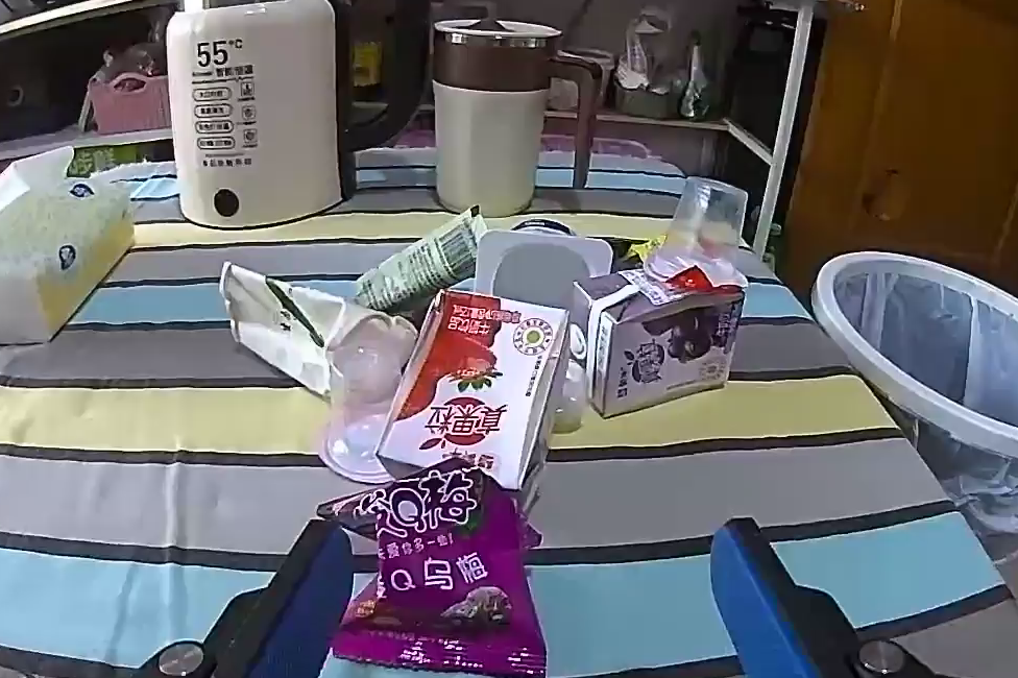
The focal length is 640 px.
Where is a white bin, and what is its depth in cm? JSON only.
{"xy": [967, 360], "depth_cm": 46.0}
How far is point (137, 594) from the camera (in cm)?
17.8
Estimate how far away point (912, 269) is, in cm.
46.6
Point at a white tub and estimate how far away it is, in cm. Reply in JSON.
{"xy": [537, 266], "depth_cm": 30.2}
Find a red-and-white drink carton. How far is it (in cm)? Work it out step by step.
Position in the image: (476, 394)
Edge pixels: (403, 377), (549, 406)
Apparent size = sqrt((549 - 403)^2 + (406 - 377)^2) = 149 px
Physical size: about 5.2 cm
Distance from the camera = focal length * physical size / apparent size = 640 * 5.2 / 149 = 22.3 cm
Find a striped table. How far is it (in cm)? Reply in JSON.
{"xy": [54, 526], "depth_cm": 19.3}
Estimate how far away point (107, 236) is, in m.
0.34
